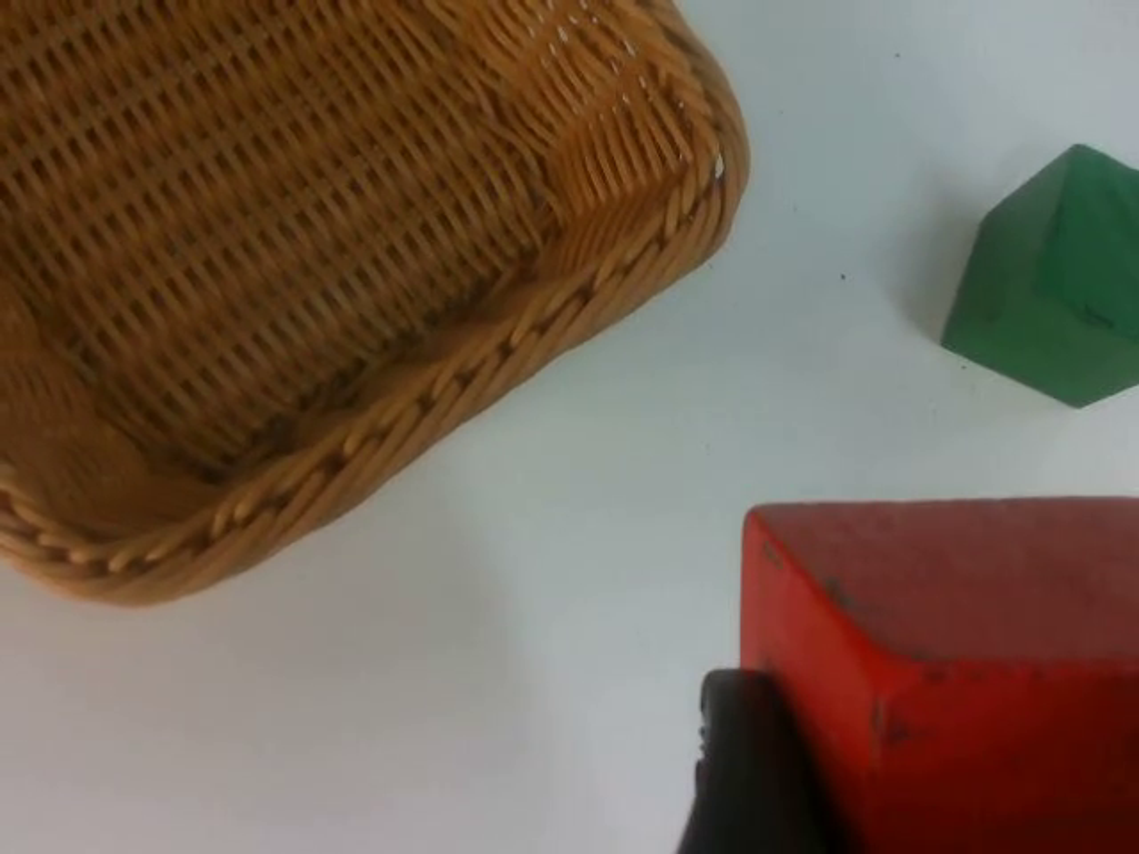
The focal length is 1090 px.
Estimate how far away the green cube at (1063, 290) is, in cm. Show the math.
Real span ≈ 6.8 cm
Edges: (1031, 385), (1110, 158)
Span in the image = √((1110 - 1031)² + (385 - 158)²) = 240 px
Depth = focal length · real span / span in the image = 1090 · 6.8 / 240 = 30.9 cm
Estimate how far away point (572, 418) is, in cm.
31.1
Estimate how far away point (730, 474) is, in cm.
31.5
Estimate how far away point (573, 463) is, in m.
0.308
